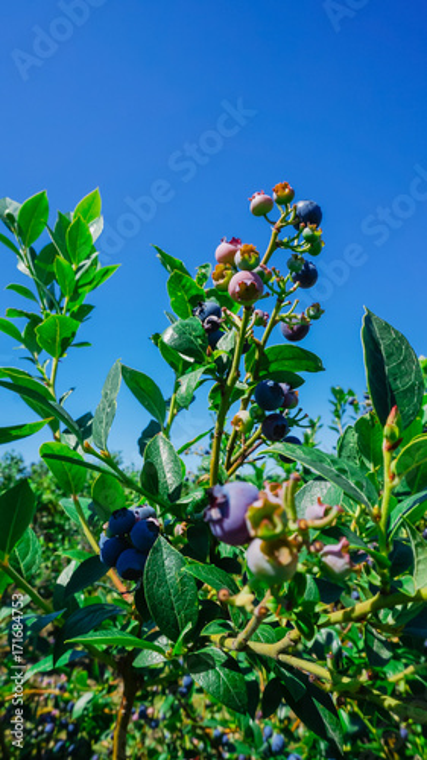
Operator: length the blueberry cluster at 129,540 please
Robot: 2.7 cm
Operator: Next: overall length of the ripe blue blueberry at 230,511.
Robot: 1.5 cm
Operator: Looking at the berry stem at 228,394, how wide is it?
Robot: 0.3 cm
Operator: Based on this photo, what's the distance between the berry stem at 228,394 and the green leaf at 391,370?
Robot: 6.2 cm
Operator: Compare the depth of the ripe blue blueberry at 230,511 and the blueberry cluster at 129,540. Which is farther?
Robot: The blueberry cluster
